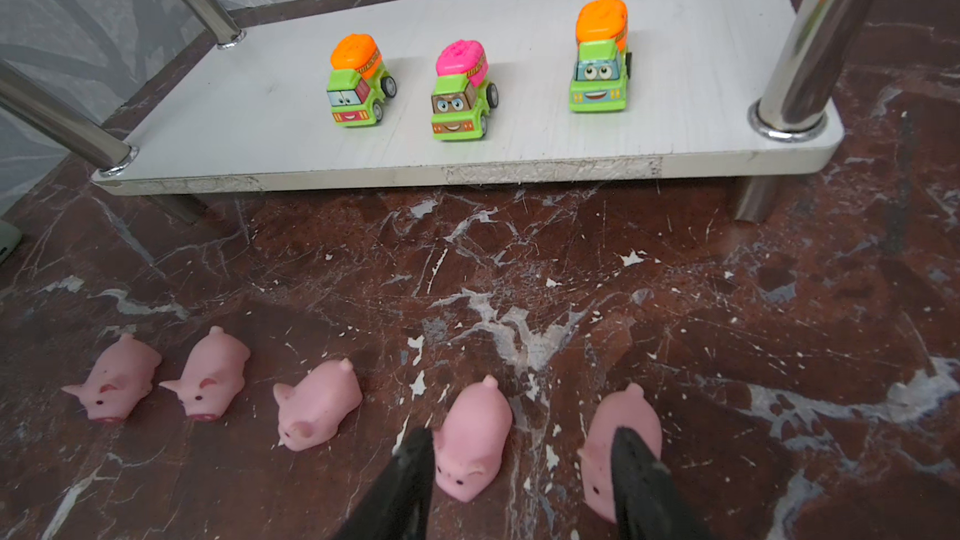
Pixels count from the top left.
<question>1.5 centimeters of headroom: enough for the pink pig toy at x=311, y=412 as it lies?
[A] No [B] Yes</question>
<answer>[A]</answer>
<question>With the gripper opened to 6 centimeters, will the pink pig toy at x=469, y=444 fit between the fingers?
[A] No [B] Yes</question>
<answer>[B]</answer>
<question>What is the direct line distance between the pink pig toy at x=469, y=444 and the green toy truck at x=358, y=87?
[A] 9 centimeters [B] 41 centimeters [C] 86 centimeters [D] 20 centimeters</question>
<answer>[D]</answer>
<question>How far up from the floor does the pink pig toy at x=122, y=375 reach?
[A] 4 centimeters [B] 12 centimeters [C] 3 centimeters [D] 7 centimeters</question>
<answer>[C]</answer>
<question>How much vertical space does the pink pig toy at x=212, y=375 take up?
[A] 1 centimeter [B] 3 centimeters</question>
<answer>[B]</answer>
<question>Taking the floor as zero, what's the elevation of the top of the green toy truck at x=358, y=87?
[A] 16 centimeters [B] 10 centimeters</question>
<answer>[B]</answer>
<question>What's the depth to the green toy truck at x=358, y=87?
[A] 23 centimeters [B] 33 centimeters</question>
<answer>[A]</answer>
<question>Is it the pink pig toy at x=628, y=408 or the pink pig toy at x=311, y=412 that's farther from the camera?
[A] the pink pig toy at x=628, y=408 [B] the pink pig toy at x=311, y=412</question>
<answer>[B]</answer>
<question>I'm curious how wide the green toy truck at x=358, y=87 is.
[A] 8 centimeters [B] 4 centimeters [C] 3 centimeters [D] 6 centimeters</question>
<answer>[B]</answer>
